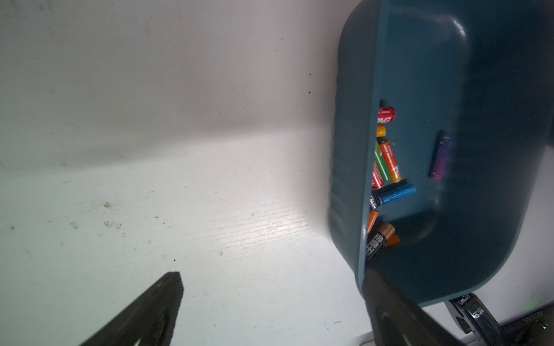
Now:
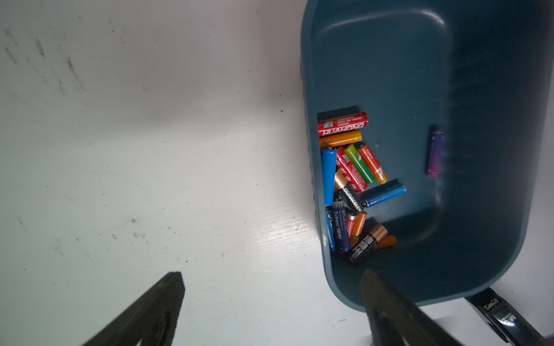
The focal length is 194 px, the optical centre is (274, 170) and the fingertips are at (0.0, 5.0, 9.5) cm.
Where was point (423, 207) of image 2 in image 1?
[423, 209]
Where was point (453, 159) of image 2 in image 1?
[454, 164]
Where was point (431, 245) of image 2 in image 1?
[427, 246]
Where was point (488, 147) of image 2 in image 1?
[493, 154]
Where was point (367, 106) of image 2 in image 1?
[392, 102]
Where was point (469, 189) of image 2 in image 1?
[468, 193]
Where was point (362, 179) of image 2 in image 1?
[380, 176]
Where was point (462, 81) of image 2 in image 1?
[472, 92]
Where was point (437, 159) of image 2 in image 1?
[442, 163]
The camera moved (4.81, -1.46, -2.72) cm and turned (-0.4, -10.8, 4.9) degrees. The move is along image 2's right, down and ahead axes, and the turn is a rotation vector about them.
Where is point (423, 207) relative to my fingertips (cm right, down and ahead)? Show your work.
In image 1: (423, 209)
Lens distortion: small
With the camera's turn undone = (423, 209) rotated by (0.4, 10.8, -4.9) degrees = (495, 198)
Shift in x = 495 - 423 = 72 px
Pixels from centre = 495 - 274 = 221 px
Depth = (focal length * move right - pixels from centre * move ahead) / shift = (194 * 4.81 - 221 * (-2.72)) / 72 = (933.14 - (-601.12)) / 72 = 1534.26 / 72 = 21.3 cm
Right of the camera ≈ 16.4 cm
Down from the camera ≈ 3.8 cm
Offset = (right, down, depth) - fingertips = (16.4, 3.8, 21.3) - (0.0, 5.0, 9.5) = (16.4, -1.2, 11.8) cm
Between the fingers? no
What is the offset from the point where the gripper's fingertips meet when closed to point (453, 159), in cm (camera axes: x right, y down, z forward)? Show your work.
In image 1: (454, 164)
Lens distortion: small
With the camera's turn undone = (454, 164) rotated by (0.4, 10.8, -4.9) degrees = (536, 140)
Shift in x = 536 - 453 = 83 px
Pixels from centre = 536 - 274 = 262 px
Depth = (focal length * move right - pixels from centre * move ahead) / shift = (194 * 4.81 - 262 * (-2.72)) / 83 = (933.14 - (-712.64)) / 83 = 1645.78 / 83 = 19.8 cm
Right of the camera = (x - centre x) * depth / focal length = (453 - 274) * 19.8 / 194 = 18.3 cm
Down from the camera = (y - centre y) * depth / focal length = (159 - 170) * 19.8 / 194 = -1.1 cm
Offset = (right, down, depth) - fingertips = (18.3, -1.1, 19.8) - (0.0, 5.0, 9.5) = (18.3, -6.1, 10.3) cm
Between the fingers? no
